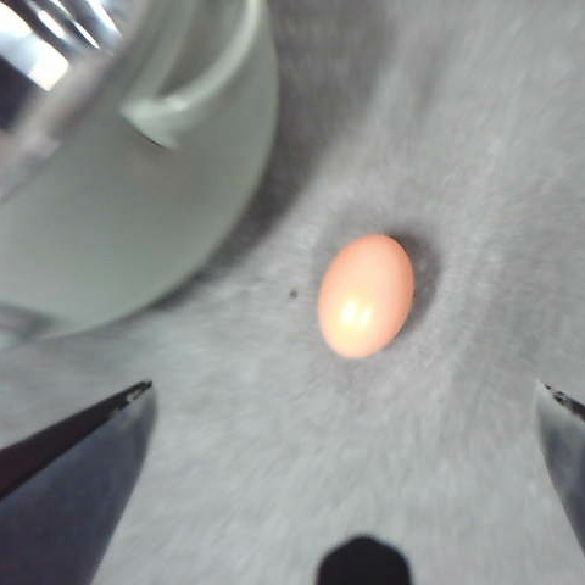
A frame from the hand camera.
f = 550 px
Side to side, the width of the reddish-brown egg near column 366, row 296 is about 4 centimetres.
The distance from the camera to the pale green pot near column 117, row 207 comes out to 21 centimetres.
